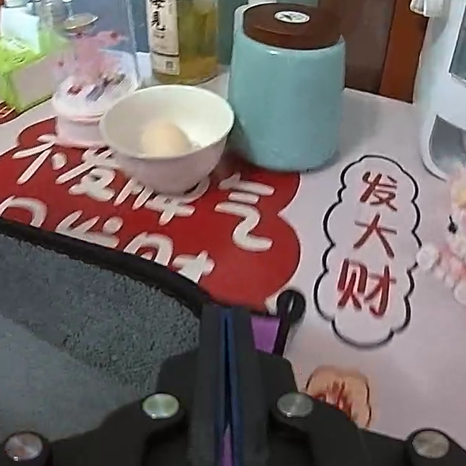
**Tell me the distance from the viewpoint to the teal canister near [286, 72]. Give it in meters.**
0.345 m

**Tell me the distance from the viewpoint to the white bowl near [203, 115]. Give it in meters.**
0.395 m

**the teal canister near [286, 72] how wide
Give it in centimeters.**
10.1 cm

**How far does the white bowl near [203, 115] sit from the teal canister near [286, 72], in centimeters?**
9.0 cm

